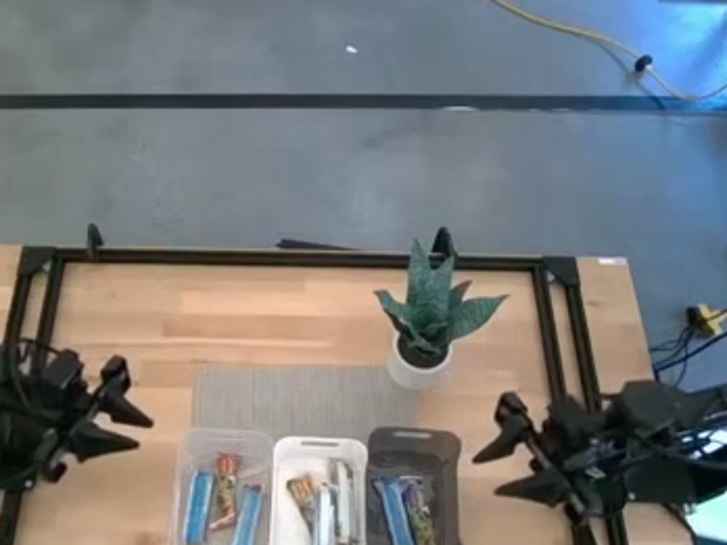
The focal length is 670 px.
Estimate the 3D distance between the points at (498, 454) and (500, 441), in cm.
2.3
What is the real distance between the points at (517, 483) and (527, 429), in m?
0.086
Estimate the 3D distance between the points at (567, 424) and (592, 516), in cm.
11.3
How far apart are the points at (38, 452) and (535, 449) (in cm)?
59.9
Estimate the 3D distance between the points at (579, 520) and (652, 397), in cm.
16.5
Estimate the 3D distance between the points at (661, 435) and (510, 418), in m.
0.176
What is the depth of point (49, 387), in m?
0.779
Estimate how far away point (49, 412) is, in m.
0.807
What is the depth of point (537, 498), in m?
0.808
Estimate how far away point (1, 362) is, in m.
0.773
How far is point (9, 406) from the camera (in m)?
0.838
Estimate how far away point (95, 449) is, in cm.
81.4
